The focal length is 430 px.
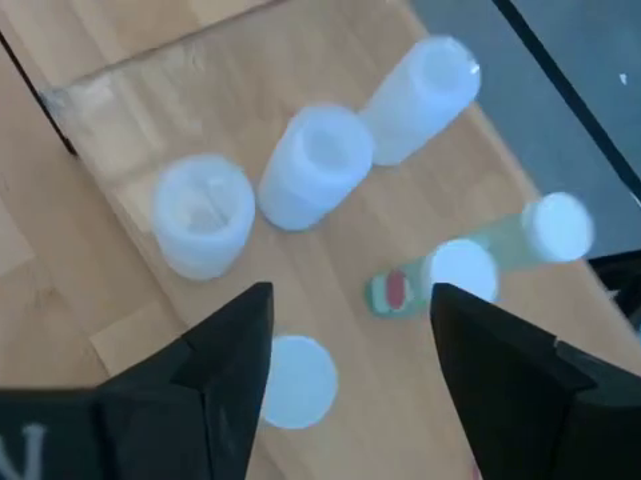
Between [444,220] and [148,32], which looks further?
[148,32]

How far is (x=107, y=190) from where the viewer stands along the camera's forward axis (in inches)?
7.11

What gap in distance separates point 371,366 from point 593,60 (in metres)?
1.968

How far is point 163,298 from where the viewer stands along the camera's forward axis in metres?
0.218

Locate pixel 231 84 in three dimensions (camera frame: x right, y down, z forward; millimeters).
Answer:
(-43, -76, 209)

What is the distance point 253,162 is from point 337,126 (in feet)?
0.212

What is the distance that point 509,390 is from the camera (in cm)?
7.4

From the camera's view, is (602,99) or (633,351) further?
(602,99)

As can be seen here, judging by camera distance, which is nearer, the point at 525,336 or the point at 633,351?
the point at 525,336

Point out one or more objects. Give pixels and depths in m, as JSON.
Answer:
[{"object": "green-tinted bottle", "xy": [509, 240], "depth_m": 0.184}]

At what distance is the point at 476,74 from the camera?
0.174 meters

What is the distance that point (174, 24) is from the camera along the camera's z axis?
0.255m

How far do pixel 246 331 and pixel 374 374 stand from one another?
127mm

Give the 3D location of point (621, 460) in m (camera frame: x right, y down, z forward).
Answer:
(0.036, 0.026, 0.052)

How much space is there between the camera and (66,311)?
0.204 meters

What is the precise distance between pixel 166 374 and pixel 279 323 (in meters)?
0.125

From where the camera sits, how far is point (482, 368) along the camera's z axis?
8.2 cm

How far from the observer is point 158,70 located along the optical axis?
0.199 meters
